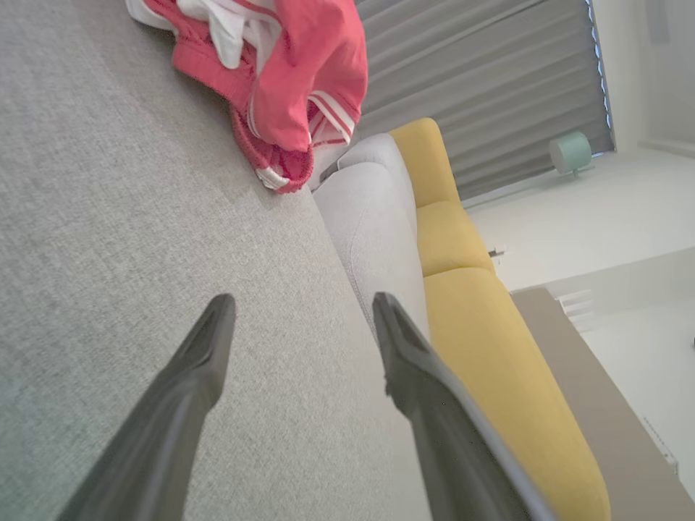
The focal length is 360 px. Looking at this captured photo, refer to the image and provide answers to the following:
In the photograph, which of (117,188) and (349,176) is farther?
(349,176)

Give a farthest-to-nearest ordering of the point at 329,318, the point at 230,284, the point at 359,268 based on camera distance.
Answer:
the point at 359,268 > the point at 329,318 > the point at 230,284

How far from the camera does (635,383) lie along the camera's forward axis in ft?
5.144

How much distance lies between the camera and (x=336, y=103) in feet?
0.933

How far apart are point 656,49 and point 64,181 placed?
418.3cm

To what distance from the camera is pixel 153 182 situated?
15.8 centimetres

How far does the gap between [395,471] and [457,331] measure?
103.4 cm

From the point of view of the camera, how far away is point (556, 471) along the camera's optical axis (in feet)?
2.535

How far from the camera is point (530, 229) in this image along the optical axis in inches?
105.03

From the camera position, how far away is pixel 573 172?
339.8 cm

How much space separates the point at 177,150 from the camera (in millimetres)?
181

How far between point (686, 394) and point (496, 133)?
276.8 centimetres

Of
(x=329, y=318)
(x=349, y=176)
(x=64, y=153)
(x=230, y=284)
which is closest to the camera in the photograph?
(x=64, y=153)

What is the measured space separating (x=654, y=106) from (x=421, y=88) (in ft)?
6.372

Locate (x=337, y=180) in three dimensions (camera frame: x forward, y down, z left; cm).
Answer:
(137.5, -30.6, 4.3)

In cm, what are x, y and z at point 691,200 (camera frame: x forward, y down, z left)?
(223.0, -34.6, -199.7)

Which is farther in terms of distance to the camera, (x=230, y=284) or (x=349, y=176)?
(x=349, y=176)

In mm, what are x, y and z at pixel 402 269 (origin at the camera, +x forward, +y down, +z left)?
(952, 25, -142)

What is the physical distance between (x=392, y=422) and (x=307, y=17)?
1.217 feet

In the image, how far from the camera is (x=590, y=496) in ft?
2.442

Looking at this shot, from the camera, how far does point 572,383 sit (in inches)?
53.18

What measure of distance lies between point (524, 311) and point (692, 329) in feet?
2.331

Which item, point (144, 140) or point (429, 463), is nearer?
point (429, 463)
